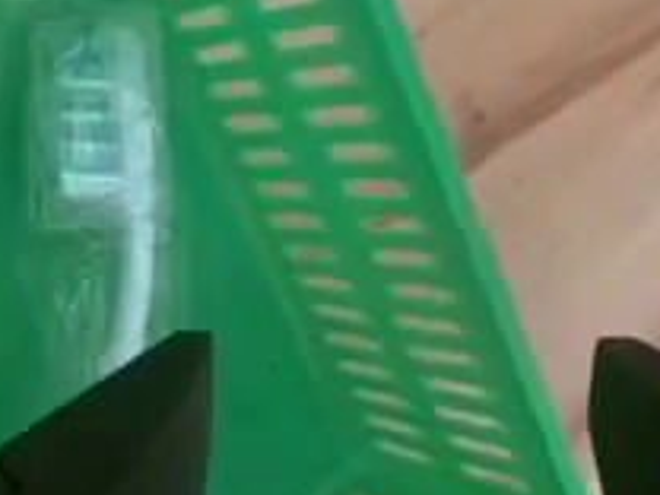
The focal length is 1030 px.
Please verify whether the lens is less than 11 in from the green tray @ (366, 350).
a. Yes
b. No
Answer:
a
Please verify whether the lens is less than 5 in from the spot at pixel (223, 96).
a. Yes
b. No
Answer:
b
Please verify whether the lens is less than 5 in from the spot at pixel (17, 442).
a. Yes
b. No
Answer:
a
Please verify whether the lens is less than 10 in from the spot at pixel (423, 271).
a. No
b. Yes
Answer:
b
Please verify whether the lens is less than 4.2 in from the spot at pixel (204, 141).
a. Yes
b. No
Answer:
b
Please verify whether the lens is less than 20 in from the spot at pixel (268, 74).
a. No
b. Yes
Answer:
b
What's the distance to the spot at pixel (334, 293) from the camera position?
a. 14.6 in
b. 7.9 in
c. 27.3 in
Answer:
b
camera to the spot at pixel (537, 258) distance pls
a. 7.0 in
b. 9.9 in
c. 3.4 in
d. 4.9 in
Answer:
b
